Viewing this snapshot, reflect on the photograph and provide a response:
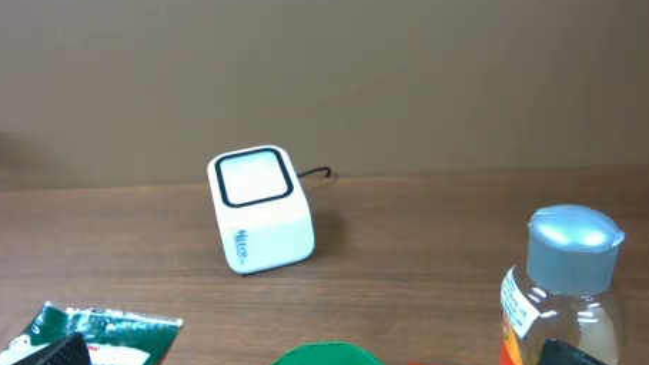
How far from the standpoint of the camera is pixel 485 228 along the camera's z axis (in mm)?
482

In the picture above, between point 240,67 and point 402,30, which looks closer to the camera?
point 402,30

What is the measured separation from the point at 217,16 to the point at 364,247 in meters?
0.339

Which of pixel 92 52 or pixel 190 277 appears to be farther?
pixel 92 52

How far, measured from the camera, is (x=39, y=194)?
2.310ft

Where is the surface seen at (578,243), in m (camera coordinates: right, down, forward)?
(0.094, 0.022, 0.172)

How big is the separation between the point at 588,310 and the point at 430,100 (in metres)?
0.432

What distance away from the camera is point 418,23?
1.797 ft

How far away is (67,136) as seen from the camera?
68.0 centimetres

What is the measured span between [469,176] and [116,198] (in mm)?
490

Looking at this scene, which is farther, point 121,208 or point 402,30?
point 121,208

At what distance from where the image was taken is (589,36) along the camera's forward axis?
1.736ft

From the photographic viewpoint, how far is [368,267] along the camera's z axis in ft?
1.451

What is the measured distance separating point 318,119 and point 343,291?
27.2cm

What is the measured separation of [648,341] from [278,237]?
0.990 ft

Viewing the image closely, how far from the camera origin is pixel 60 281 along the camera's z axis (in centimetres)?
47.3

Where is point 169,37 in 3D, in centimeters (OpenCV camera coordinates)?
(-20.1, -18.7, 59.5)

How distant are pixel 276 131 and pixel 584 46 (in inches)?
15.14

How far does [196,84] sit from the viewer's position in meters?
0.618

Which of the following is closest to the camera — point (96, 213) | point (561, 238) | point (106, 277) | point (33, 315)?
point (561, 238)

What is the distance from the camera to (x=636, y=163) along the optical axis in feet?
1.912

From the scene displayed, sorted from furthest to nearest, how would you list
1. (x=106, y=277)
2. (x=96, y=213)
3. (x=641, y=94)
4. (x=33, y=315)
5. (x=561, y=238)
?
(x=96, y=213) > (x=641, y=94) > (x=106, y=277) > (x=33, y=315) > (x=561, y=238)

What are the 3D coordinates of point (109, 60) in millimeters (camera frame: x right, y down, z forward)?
(-292, -165, 620)
